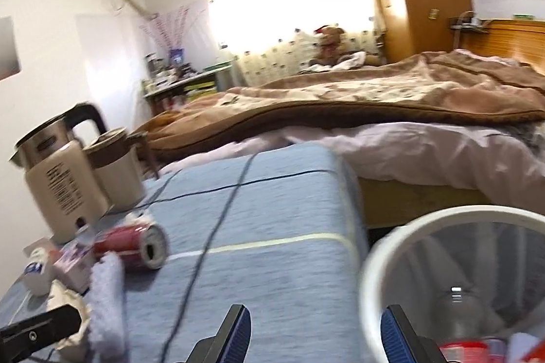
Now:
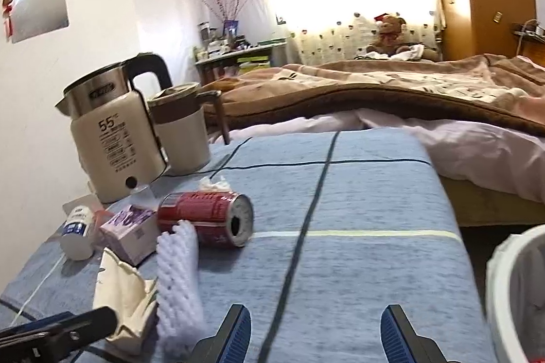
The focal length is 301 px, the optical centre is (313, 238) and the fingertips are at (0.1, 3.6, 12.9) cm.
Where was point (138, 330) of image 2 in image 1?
[77, 340]
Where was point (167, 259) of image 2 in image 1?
[96, 284]
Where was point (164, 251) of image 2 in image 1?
[95, 278]
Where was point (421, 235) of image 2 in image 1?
[302, 240]
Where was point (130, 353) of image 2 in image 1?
[76, 360]
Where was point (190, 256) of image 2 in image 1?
[113, 280]
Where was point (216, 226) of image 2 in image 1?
[133, 253]
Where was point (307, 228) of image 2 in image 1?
[208, 247]
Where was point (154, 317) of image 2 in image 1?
[87, 331]
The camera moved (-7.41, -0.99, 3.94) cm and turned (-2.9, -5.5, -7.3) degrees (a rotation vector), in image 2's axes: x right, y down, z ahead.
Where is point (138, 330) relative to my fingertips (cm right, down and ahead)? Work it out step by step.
In image 1: (77, 340)
Lens distortion: too large to triangulate
Depth: about 16.9 cm
Right of the camera: about -11.6 cm
Down from the camera: about 6.1 cm
Offset = (right, down, depth) - fingertips = (-11.6, 6.1, 16.9) - (0.1, 3.6, 12.9) = (-11.7, 2.5, 4.0) cm
Would closing now pinch that exact spot? no
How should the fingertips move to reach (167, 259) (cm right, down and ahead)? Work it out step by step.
In image 1: (96, 284)
Lens distortion: too large to triangulate
Depth: about 20.6 cm
Right of the camera: about -11.0 cm
Down from the camera: about 1.6 cm
Offset = (right, down, depth) - fingertips = (-11.0, 1.6, 20.6) - (0.1, 3.6, 12.9) = (-11.1, -2.0, 7.7) cm
Would closing now pinch that exact spot? no
